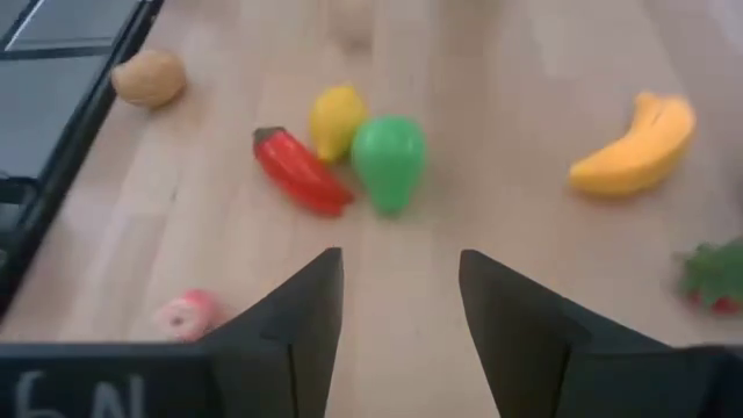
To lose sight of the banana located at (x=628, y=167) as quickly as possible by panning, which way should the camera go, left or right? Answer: left
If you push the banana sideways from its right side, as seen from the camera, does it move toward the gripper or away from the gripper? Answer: toward the gripper
